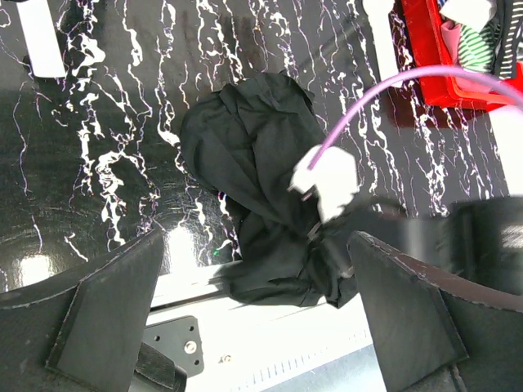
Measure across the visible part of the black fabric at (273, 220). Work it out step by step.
Actual size ~ 32.2 cm
Edge pixels: (236, 85), (298, 306)
Apparent size = sqrt((298 - 236)**2 + (306 - 85)**2) = 230 px
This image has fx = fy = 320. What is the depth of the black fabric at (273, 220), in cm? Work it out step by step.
Depth = focal length * actual size / apparent size = 320 * 32.2 / 230 = 44.8 cm
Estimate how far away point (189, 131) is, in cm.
42.1
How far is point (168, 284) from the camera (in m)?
0.39
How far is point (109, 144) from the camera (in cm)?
38.6
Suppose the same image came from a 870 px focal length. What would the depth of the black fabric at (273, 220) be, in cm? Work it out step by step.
Depth = focal length * actual size / apparent size = 870 * 32.2 / 230 = 121.8 cm
